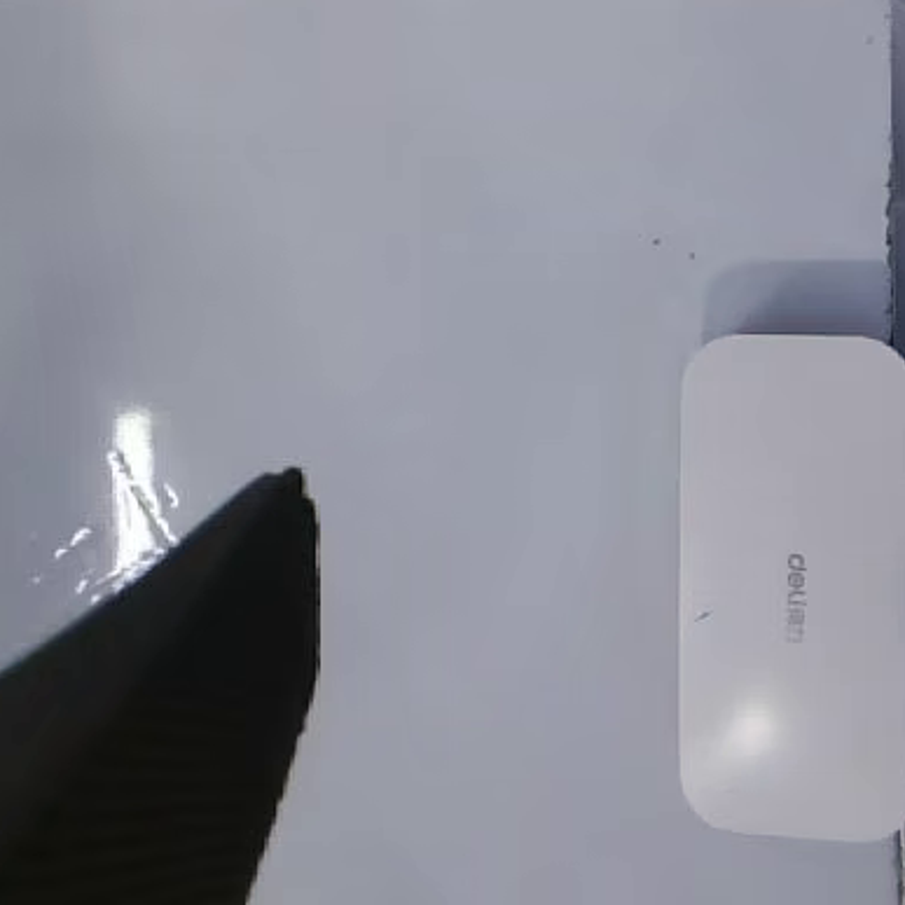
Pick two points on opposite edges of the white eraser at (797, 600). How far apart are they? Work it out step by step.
Real span ~ 13.6 cm
Opposite edges: (795, 835), (800, 337)
Span in the image = sqrt((800 - 795)**2 + (835 - 337)**2) = 498 px
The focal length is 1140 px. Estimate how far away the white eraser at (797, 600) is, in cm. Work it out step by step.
Depth = focal length * real span / span in the image = 1140 * 13.6 / 498 = 31.1 cm
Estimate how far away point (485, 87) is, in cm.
34.3
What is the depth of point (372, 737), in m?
0.35
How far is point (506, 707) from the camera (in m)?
0.35
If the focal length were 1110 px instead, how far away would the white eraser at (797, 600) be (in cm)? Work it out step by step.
Depth = focal length * real span / span in the image = 1110 * 13.6 / 498 = 30.3 cm
